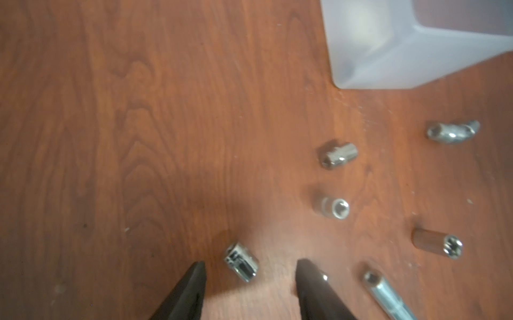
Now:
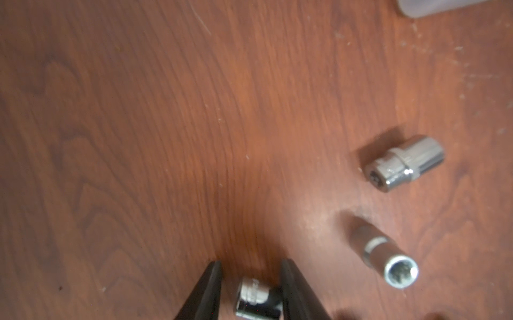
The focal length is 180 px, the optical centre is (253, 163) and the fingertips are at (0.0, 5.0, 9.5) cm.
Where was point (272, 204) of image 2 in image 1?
[267, 175]
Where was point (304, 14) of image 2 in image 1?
[290, 75]
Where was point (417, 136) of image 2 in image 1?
[345, 142]
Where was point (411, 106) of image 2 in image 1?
[341, 130]
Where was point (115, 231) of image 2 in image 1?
[150, 180]
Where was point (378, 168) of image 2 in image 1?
[328, 155]
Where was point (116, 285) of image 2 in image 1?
[139, 226]
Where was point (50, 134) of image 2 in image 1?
[120, 103]
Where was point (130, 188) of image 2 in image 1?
[171, 149]
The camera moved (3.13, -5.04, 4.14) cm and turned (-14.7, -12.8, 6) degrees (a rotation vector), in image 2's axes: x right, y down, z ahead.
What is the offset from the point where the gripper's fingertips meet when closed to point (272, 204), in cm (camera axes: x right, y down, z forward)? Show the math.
Match in image 1: (267, 175)
Lens distortion: small
Corrected for the turn = (267, 175) rotated by (14.7, 12.8, -6) degrees = (308, 124)
Disparity in y = 124 - 204 = -80 px
Pixels from centre = 124 - 163 = -39 px
Depth = (focal length × move down - pixels from centre × move ahead) / disparity = (180 × (-5.04) - (-39) × 4.14) / (-80) = (-907.2 - (-161.46)) / (-80) = -745.74 / (-80) = 9.3 cm
Right of the camera = (x - centre x) × depth / focal length = (272 - 253) × 9.3 / 180 = 1.0 cm
Down from the camera = (y - centre y) × depth / focal length = (204 - 163) × 9.3 / 180 = 2.1 cm
Offset = (right, down, depth) - fingertips = (1.0, 2.1, 9.3) - (0.0, 5.0, 9.5) = (1.0, -2.9, -0.2) cm
Between the fingers? no
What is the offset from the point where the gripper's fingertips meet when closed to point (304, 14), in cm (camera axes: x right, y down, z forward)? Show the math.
Match in image 1: (290, 75)
Lens distortion: small
Corrected for the turn = (290, 75) rotated by (14.7, 12.8, -6) degrees = (332, -10)
Disparity in x = 332 - 304 = 28 px
Pixels from centre = 332 - 253 = 79 px
Depth = (focal length × move right - pixels from centre × move ahead) / disparity = (180 × 3.13 - 79 × 4.14) / 28 = (563.4 - 327.06) / 28 = 236.34 / 28 = 8.4 cm
Right of the camera ≈ 2.4 cm
Down from the camera ≈ -6.6 cm
Offset = (right, down, depth) - fingertips = (2.4, -6.6, 8.4) - (0.0, 5.0, 9.5) = (2.4, -11.6, -1.1) cm
Between the fingers? no
